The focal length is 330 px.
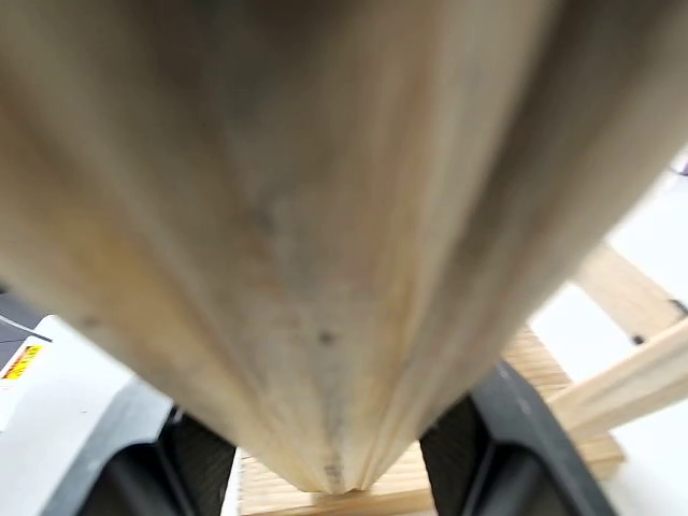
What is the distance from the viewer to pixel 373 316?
0.047 meters

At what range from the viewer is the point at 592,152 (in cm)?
3.6

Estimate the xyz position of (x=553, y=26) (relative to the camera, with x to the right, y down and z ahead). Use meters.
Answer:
(0.020, -0.023, 0.030)

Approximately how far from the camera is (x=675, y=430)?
0.724 feet

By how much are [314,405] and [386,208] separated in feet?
0.135

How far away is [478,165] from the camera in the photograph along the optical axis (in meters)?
0.036

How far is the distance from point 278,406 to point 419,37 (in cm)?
5.9

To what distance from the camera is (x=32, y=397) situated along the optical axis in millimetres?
253

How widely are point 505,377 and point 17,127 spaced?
0.078m

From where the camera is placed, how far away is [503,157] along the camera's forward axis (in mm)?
36

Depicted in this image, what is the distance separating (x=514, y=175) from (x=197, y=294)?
42mm

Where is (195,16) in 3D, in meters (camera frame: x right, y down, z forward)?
(-0.012, -0.023, 0.029)

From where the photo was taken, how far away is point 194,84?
0.031 m

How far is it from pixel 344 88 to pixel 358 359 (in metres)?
0.038

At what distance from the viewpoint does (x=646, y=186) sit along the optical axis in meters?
0.040

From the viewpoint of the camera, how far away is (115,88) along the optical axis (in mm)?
31

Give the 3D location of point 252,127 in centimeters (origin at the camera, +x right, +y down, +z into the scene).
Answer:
(-0.8, -1.5, 3.3)
